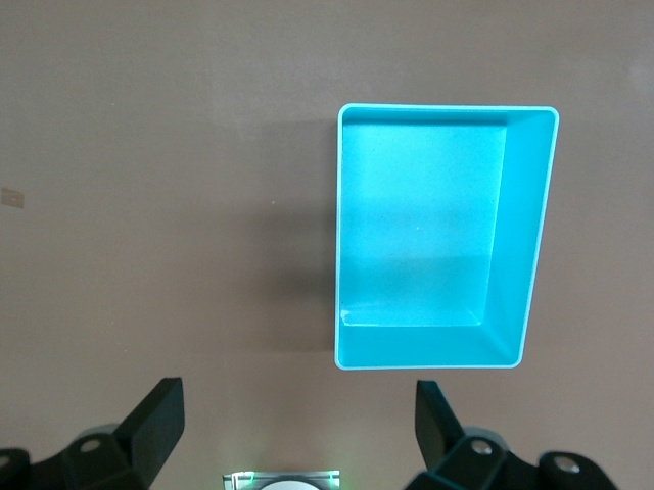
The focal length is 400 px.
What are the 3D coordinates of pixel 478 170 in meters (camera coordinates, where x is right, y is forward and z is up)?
(0.204, 0.538, 0.103)

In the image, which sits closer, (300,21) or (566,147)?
(300,21)

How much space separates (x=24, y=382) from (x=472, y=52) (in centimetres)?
80.5

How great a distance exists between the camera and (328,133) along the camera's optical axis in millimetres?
522

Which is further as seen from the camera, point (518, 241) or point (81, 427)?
point (81, 427)

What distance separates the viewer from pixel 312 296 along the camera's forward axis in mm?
580

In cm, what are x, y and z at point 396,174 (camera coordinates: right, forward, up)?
(9.2, 53.8, 9.9)

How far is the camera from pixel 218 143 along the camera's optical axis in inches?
20.52

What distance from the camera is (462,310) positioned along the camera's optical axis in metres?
0.593

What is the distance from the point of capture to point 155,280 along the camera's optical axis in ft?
1.863

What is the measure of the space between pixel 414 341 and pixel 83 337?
1.607 feet

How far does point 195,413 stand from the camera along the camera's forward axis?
0.628 m

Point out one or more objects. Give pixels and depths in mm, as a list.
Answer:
- bin (523, 230): 488 mm

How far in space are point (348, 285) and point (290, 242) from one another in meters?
0.106

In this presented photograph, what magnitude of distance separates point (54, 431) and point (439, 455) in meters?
0.737

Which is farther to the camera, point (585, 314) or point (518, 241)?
point (585, 314)

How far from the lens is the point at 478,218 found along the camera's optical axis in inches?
21.88

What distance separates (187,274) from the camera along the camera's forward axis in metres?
0.567
